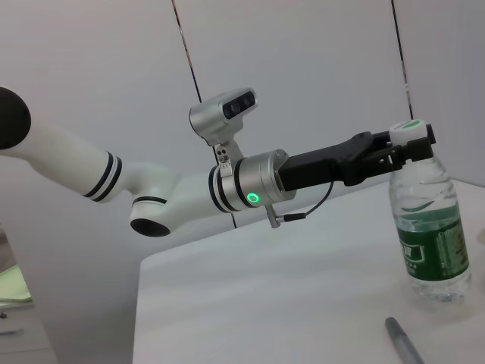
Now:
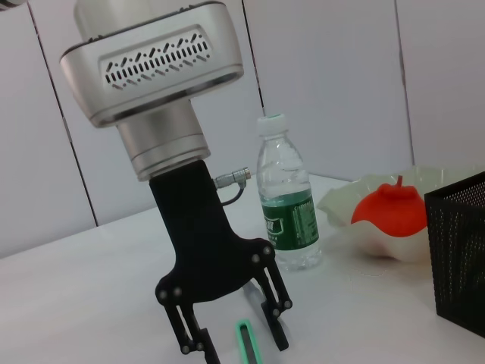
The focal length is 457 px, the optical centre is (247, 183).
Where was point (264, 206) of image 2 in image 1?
[400, 229]
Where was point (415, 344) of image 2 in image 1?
out of view
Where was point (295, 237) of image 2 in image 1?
[439, 267]
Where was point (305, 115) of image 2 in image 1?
[450, 109]
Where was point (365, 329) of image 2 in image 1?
out of view
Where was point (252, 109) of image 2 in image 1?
[387, 102]
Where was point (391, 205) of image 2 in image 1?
out of view
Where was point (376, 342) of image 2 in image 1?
out of view
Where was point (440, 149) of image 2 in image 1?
out of view
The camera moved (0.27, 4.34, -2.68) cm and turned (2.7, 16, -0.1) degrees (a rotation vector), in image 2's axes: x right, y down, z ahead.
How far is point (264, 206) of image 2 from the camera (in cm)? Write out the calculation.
In image 1: (400, 229)
Lens distortion: small
Corrected for the turn = (400, 229) rotated by (-2.7, -16, 0.1) degrees = (267, 248)
Shift in y = 248 - 206 = 42 px
Pixels from centre = 248 - 183 = 65 px
Depth = (focal length × move down - pixels from centre × move ahead) / shift = (457 × 4.34 - 65 × (-2.68)) / 42 = (1983.38 - (-174.2)) / 42 = 2157.58 / 42 = 51.4 cm
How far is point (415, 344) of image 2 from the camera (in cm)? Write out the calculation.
In image 1: out of view, so can't triangulate
Depth by eye ≈ 36.4 cm
